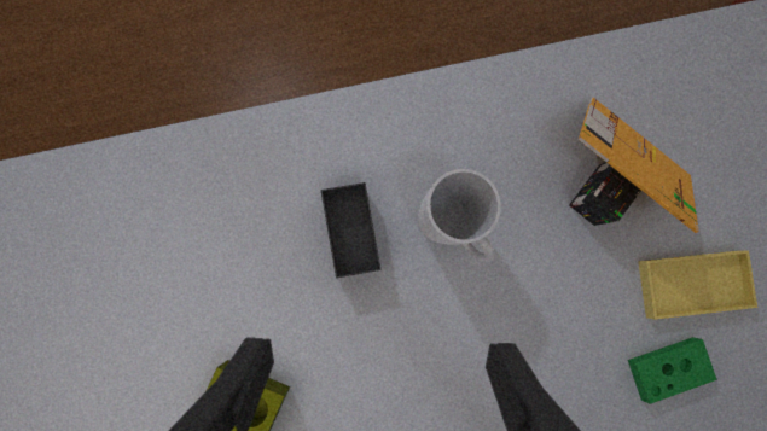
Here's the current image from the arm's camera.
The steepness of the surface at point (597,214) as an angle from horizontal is 89°.
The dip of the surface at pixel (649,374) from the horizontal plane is 0°.
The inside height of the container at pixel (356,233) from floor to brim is 3.0 cm.
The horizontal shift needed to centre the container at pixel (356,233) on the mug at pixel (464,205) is 11.8 cm.
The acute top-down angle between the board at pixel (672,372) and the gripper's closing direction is 19°.
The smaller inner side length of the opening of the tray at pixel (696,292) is 6.7 cm.
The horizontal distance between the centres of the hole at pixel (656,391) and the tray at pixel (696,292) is 14.9 cm.
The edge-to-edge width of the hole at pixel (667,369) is 1.6 cm.
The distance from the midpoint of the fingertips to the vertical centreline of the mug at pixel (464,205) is 13.3 cm.
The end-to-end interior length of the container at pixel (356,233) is 10.2 cm.
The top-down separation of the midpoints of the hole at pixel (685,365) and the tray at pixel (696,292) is 10.5 cm.
